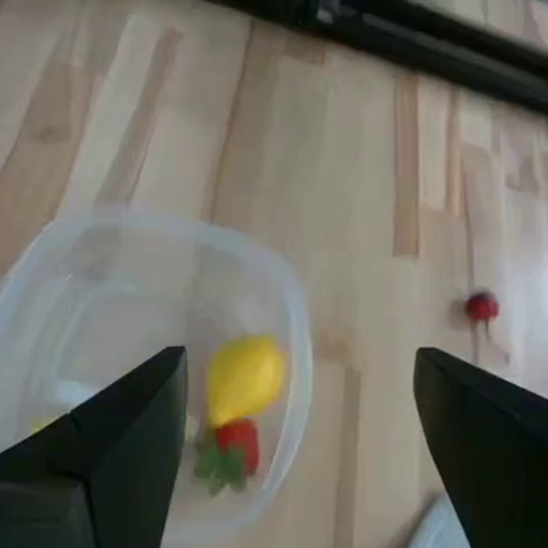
Give the 3D coordinates of the yellow lemon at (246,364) relative to the camera origin, in inches, with the axis convention x right, y down, z forward.
(-0.4, 1.8, 11.4)
Roughly where is the red berry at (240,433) relative to the camera, in inches? Use x right, y down, z forward for the axes and give x, y, z.
(-0.6, 3.4, 11.4)
